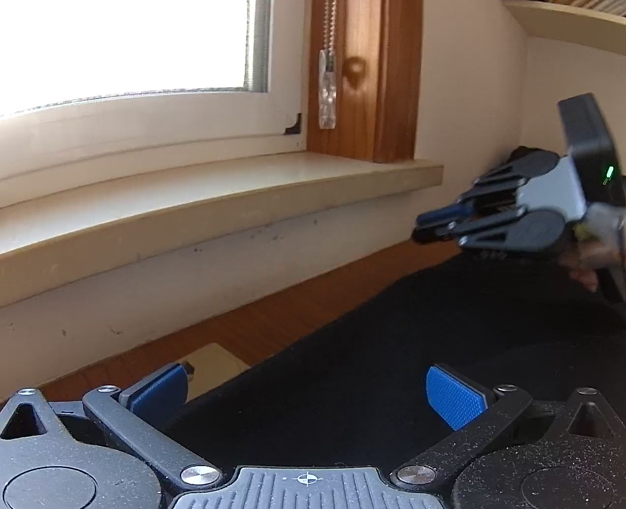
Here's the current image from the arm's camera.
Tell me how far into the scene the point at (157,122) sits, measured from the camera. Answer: about 305 mm
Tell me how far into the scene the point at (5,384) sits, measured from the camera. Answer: about 175 mm
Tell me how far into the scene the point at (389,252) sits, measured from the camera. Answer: about 458 mm
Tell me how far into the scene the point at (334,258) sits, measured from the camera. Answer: about 397 mm
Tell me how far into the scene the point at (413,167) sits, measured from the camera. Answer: about 390 mm
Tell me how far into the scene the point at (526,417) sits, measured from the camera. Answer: about 77 mm
